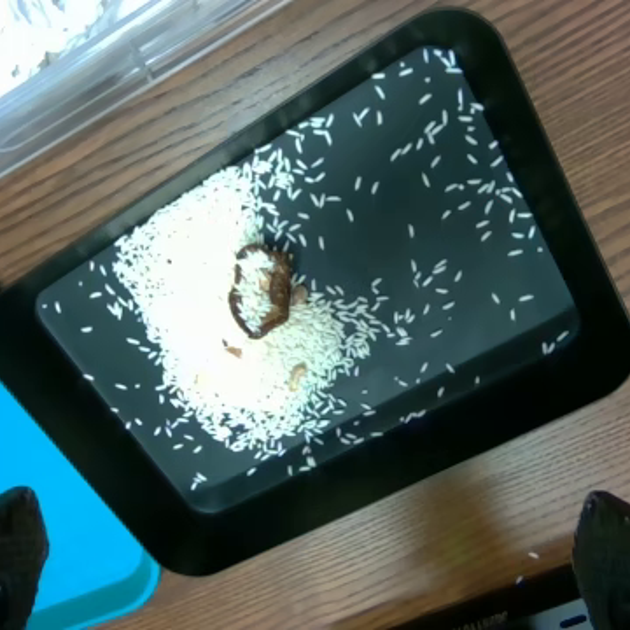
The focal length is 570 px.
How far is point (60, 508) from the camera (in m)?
0.35
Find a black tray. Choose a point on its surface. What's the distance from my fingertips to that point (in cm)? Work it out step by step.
Where the fingertips would meet: at (305, 521), depth: about 9.5 cm
Black tray: at (546, 361), depth: about 29.7 cm
Forward = object depth - fingertip depth = 29.7 - 9.5 = 20.2 cm
Right of the fingertips: about 12.6 cm
Down from the fingertips: about -0.9 cm
Straight-line distance = sqrt(forward^2 + right^2 + down^2) = sqrt(20.2^2 + 12.6^2 + (-0.9)^2) = 23.8 cm
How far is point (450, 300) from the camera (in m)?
0.29
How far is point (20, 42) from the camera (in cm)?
20.8
